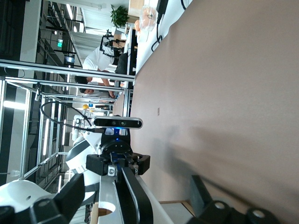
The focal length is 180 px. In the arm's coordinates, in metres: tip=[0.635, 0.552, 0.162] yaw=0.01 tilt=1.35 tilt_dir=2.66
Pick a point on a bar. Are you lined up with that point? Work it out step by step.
Bar: pixel (133, 191)
Going straight down, the gripper lands at: (280, 175)
Error right in the picture ≈ -0.046 m
Error up in the picture ≈ -0.014 m
Picture right, in the arm's axes = (cos(yaw), sin(yaw)) = (cos(0.01), sin(0.01)) = (1.000, 0.010)
Picture up, in the arm's axes = (-sin(yaw), cos(yaw)) = (-0.010, 1.000)
Move = error right · picture right + error up · picture up = -0.046 · (1.000, 0.010) + (-0.014) · (-0.010, 1.000) = (-0.046, -0.014) m
Target = tip + move = (0.635, 0.552) + (-0.046, -0.014) = (0.589, 0.538) m
Distance to move = √((-0.046)² + (-0.014)²) = 0.048 m
Lined up (within 0.02 m)? 0.048 ≥ 0.02, so no
